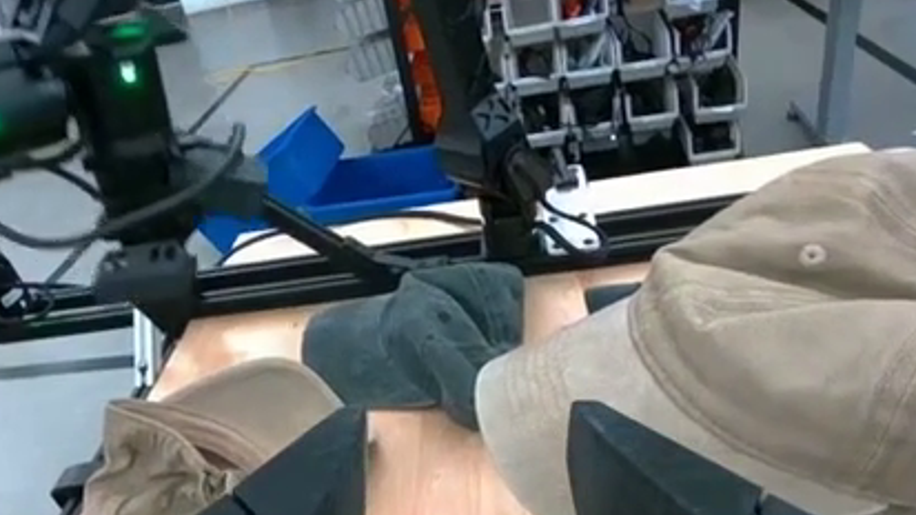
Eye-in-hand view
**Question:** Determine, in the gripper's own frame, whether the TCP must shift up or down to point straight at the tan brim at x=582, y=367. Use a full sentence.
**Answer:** In the gripper's own frame, pointing straight at the tan brim at x=582, y=367 requires the gripper to move down.

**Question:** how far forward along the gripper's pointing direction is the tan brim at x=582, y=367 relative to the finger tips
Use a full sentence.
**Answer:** Counting only the direction the gripper points, the tan brim at x=582, y=367 is ahead of the jaw tips by 169 mm.

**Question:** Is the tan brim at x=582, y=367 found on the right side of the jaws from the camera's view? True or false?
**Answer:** True

